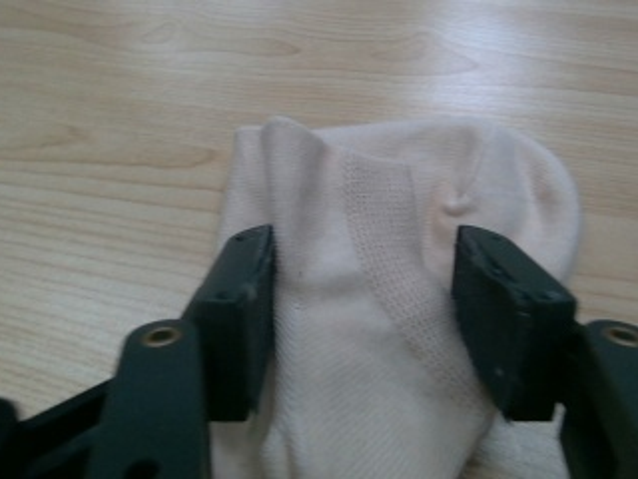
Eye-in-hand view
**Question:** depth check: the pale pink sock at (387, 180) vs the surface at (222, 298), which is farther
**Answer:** pale pink sock at (387, 180)

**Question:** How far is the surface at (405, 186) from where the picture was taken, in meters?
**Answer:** 0.100

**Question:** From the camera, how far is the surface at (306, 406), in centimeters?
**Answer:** 7.9

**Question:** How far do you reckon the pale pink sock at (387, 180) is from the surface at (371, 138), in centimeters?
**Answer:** 2.0

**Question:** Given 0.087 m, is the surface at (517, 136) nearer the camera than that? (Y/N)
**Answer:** N

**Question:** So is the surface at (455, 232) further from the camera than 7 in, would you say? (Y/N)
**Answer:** N

